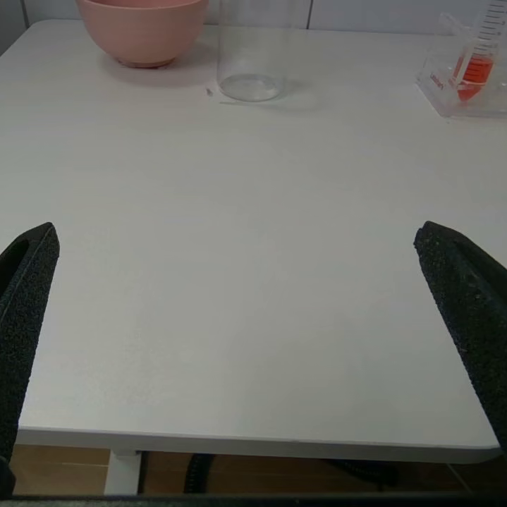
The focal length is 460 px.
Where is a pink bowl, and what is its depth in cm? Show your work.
Position in the image: (144, 30)
Edges: (89, 34), (199, 34)
Span in pixels = 199 - 89 = 110 px
Actual span: about 11.8 cm
Distance from the camera = focal length * actual span / span in pixels = 460 * 11.8 / 110 = 49.3 cm
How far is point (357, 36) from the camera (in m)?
0.598
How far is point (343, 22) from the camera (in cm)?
63.8
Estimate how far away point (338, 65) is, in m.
0.530
